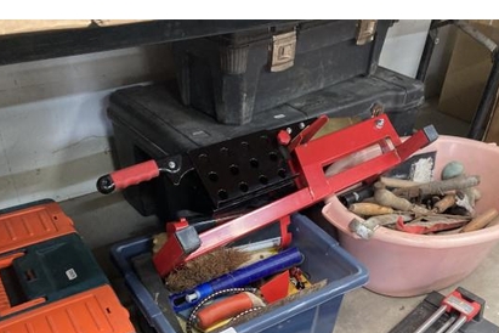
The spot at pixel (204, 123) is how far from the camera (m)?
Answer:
about 1.39 m
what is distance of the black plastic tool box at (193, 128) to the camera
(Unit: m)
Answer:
about 1.37 m
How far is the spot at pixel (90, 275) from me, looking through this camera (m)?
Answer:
about 1.13 m
